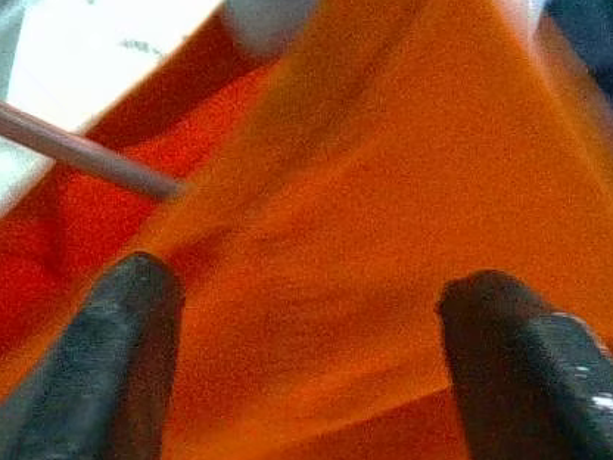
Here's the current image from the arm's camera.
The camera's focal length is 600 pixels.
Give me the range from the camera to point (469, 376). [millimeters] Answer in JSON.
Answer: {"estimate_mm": 92}
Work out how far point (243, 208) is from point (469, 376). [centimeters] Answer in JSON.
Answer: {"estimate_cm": 4.9}
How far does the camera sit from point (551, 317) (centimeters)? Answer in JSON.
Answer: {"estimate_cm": 7.8}
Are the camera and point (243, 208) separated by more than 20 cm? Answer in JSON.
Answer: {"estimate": false}
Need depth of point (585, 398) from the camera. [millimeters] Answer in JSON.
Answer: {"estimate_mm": 65}
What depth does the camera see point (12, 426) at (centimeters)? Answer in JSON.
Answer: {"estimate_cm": 5.6}
